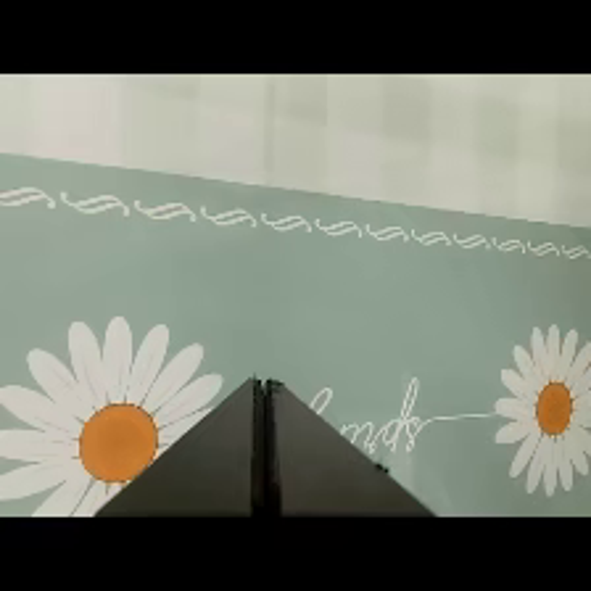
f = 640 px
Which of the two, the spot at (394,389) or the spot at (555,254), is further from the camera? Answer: the spot at (555,254)
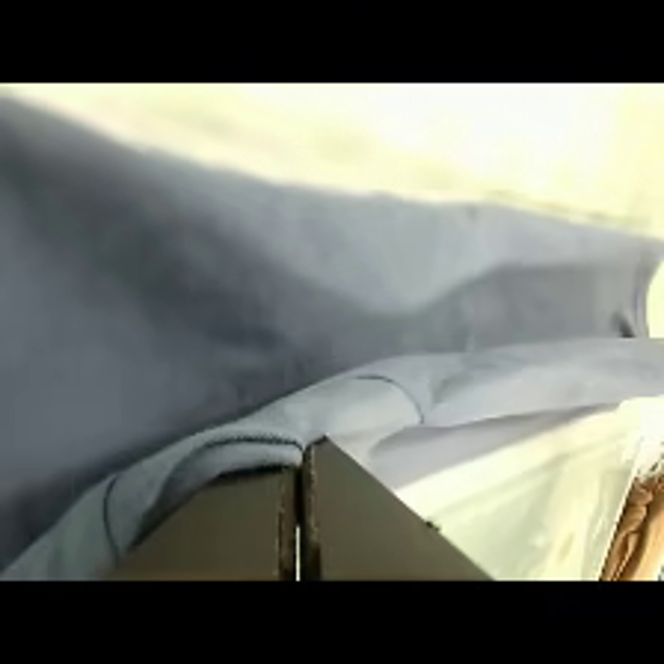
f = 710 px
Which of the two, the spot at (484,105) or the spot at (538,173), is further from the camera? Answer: the spot at (538,173)
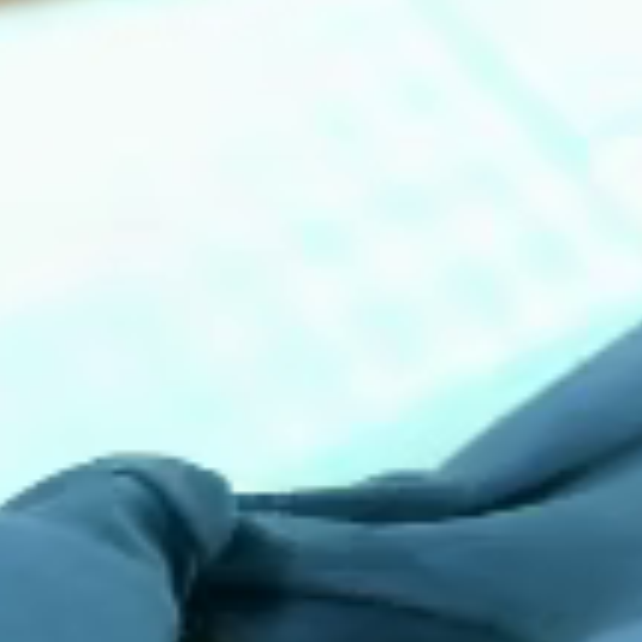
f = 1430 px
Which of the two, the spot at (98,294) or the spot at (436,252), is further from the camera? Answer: the spot at (436,252)
